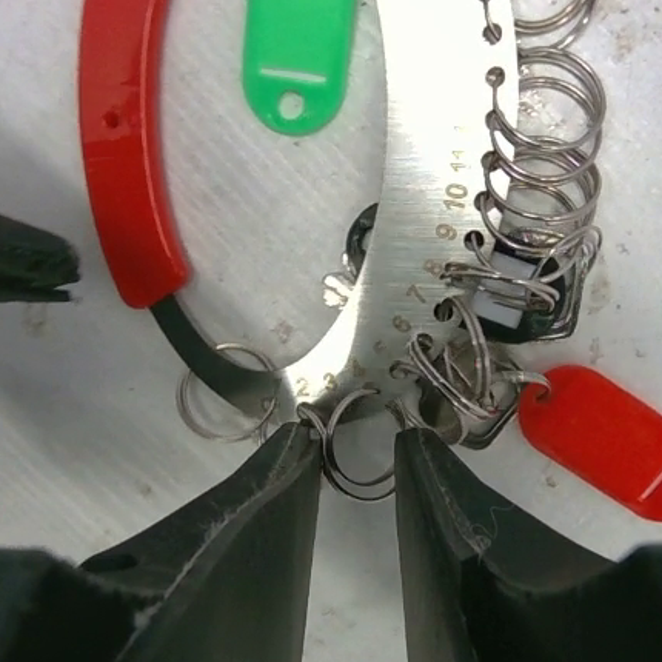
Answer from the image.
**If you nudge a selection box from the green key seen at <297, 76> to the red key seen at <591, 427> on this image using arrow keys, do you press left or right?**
Right.

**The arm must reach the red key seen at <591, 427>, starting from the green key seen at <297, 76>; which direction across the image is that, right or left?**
Right.

